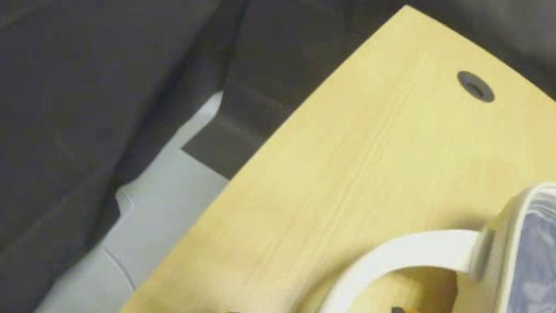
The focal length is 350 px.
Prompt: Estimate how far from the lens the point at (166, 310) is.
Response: ~16.3 cm

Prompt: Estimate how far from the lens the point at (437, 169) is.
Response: ~27.9 cm

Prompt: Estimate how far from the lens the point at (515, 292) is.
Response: ~15.3 cm

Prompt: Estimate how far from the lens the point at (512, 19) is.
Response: ~55.9 cm

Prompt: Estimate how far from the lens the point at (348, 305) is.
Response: ~14.8 cm

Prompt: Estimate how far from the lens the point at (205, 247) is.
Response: ~19.4 cm

